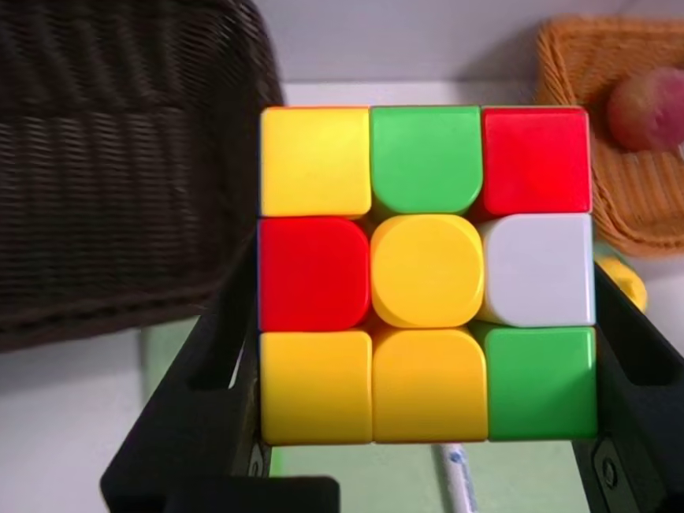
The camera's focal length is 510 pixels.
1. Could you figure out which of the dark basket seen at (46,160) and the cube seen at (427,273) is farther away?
The dark basket.
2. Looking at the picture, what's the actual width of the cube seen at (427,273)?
1.8 cm.
